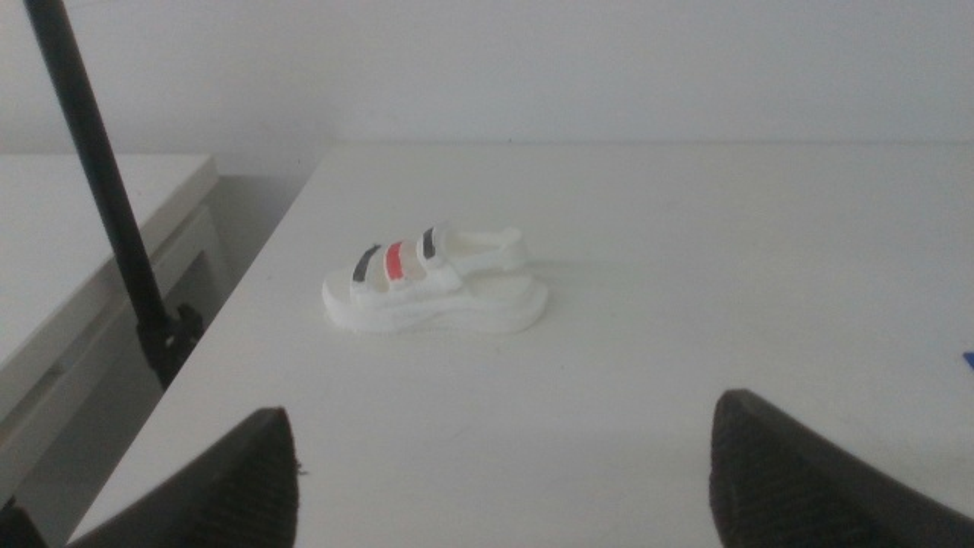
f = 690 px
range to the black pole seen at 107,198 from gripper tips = 15.8in.
